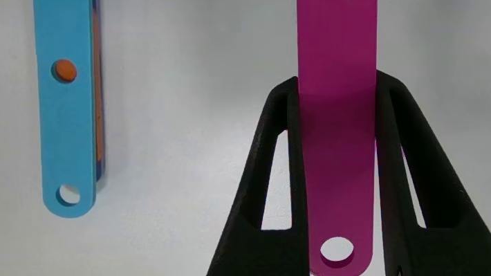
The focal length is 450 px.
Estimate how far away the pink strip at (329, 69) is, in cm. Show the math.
True size ≈ 2.0 cm
Opposite edges: (299, 69), (375, 69)
Apparent size = 375 - 299 = 76 px
Depth = focal length · true size / apparent size = 450 · 2.0 / 76 = 11.8 cm
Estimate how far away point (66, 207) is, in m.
0.179
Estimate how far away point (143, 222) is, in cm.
19.7
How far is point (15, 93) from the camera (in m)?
0.181
